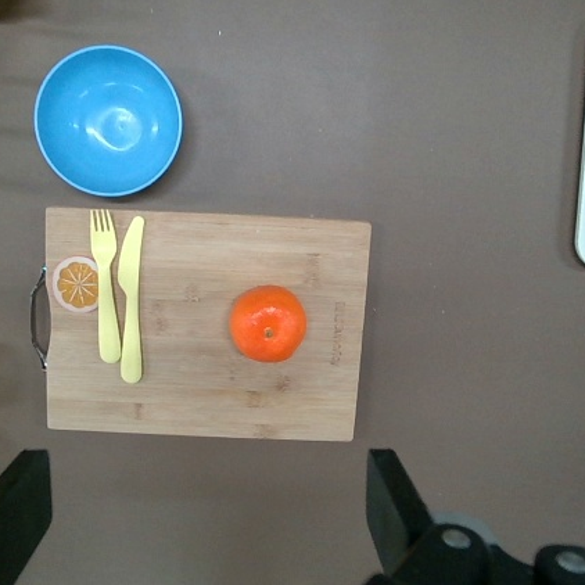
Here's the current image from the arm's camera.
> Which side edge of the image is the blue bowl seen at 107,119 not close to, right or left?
right
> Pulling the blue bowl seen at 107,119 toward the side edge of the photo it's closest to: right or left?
left
